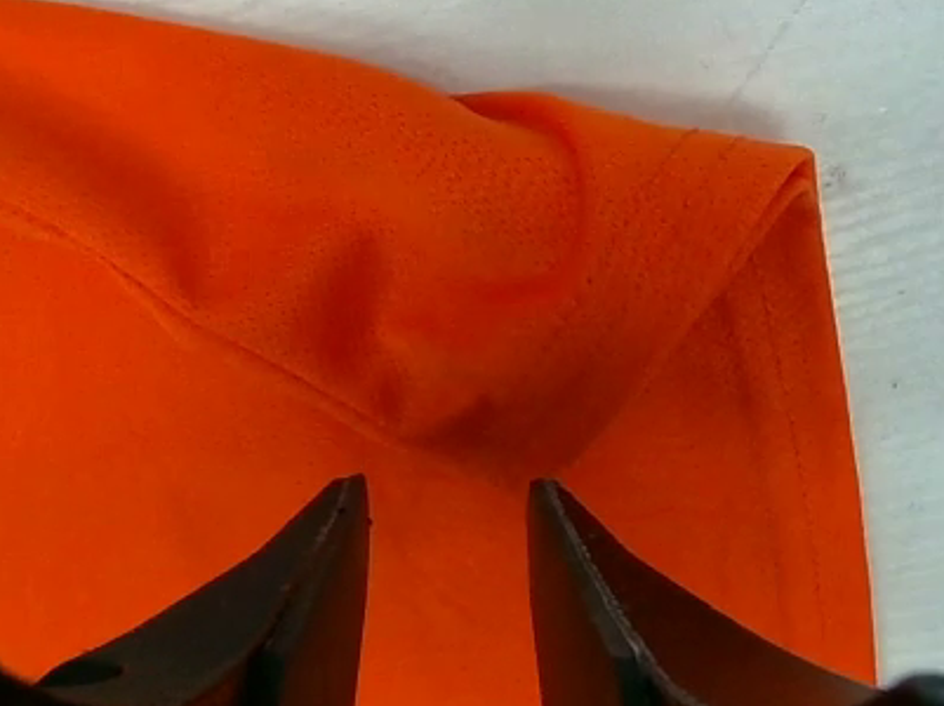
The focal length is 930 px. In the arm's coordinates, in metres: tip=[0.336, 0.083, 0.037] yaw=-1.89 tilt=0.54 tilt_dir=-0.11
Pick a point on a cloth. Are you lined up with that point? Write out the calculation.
Cloth: at (62, 285)
Going straight down, the gripper lands at: (461, 449)
Offset right in the image ≈ -0.076 m
Offset up in the image ≈ 0.027 m
Image right, in the arm's axes = (cos(yaw), sin(yaw)) = (cos(-1.89), sin(-1.89)) = (-0.314, -0.949)
Image up, in the arm's axes = (-sin(yaw), cos(yaw)) = (0.949, -0.314)
Move = offset right × image right + offset up × image up = -0.076 × (-0.314, -0.949) + 0.027 × (0.949, -0.314) = (0.049, 0.064) m
New position = tip + move = (0.336, 0.083) + (0.049, 0.064) = (0.385, 0.147) m
Distance to move = √(0.049² + 0.064²) = 0.081 m
Lined up (within 0.02 m)? 0.081 ≥ 0.02, so no
